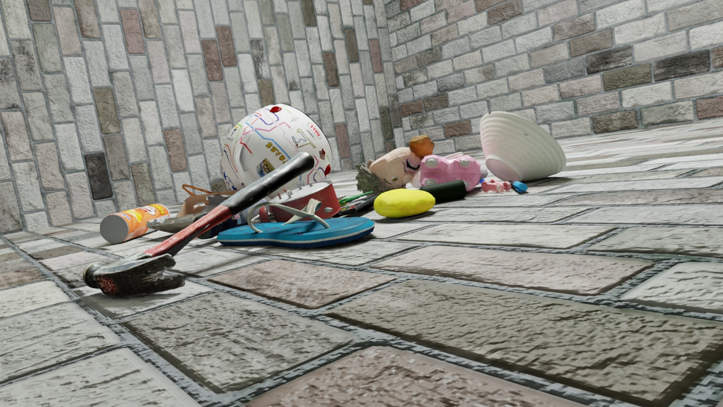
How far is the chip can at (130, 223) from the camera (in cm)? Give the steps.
Edges: (99, 231), (169, 213)
Physical span across the line of sight ≈ 16.3 cm
Apparent span = √((169 - 99)² + (231 - 213)²) = 72 px
Focal length ≈ 520 px
Distance from the camera = focal length · physical span / apparent span = 520 · 16.3 / 72 = 117.7 cm
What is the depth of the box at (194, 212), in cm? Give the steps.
Edges: (147, 226), (235, 191)
Physical span across the line of sight ≈ 18.9 cm
Apparent span = √((235 - 147)² + (226 - 191)²) = 95 px
Distance from the camera = focal length · physical span / apparent span = 520 · 18.9 / 95 = 103.5 cm
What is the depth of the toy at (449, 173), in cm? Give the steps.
Edges: (420, 167), (487, 175)
Physical span across the line of sight ≈ 12.8 cm
Apparent span = √((487 - 420)² + (175 - 167)²) = 67 px
Distance from the camera = focal length · physical span / apparent span = 520 · 12.8 / 67 = 99.3 cm
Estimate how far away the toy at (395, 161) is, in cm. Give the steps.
Edges: (357, 188), (433, 150)
Physical span across the line of sight ≈ 16.6 cm
Apparent span = √((433 - 357)² + (188 - 150)²) = 85 px
Distance from the camera = focal length · physical span / apparent span = 520 · 16.6 / 85 = 101.6 cm
